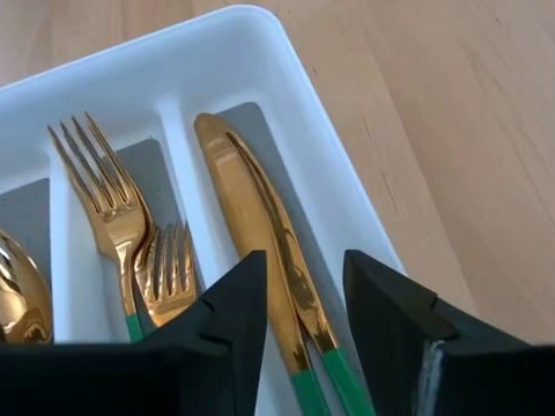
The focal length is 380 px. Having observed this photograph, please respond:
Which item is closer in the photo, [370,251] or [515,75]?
[370,251]

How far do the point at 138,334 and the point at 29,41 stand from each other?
8.30 inches

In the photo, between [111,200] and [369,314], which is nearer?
[369,314]

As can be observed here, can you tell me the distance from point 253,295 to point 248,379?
16mm

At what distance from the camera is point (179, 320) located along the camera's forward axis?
0.07m

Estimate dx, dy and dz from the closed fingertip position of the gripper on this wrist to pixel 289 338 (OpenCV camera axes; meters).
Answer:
(-0.004, 0.035, 0.047)

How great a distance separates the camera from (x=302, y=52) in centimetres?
21.8

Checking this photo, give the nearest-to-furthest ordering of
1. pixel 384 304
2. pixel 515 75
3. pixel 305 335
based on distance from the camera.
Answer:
1. pixel 384 304
2. pixel 305 335
3. pixel 515 75

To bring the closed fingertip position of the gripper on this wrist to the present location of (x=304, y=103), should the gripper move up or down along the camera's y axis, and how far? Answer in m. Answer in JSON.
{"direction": "up", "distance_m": 0.061}

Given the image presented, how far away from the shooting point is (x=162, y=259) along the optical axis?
168 millimetres

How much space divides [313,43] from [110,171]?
134mm

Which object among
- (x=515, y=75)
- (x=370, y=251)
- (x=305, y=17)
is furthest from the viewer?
(x=305, y=17)

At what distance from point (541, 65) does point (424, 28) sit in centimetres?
6.4

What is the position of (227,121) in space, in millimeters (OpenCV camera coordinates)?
(-26, -45, 196)

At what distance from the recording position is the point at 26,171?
192mm

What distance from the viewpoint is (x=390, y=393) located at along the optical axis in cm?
7.7

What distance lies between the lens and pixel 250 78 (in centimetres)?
18.8

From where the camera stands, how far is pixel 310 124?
152 mm

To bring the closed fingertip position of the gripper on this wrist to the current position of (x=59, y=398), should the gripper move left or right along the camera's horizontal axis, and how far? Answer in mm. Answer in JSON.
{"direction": "left", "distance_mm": 30}

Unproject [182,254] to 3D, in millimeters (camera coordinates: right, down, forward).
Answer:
(-42, 21, 167)

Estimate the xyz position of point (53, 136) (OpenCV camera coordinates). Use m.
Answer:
(-0.107, -0.034, 0.178)

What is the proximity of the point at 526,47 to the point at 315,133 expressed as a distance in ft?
0.47

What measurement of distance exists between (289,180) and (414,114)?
7.5cm

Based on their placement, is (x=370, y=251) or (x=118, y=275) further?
(x=118, y=275)

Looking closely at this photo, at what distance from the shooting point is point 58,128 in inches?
7.07

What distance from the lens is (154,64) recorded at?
0.17m

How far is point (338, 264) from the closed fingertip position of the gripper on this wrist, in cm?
5.9
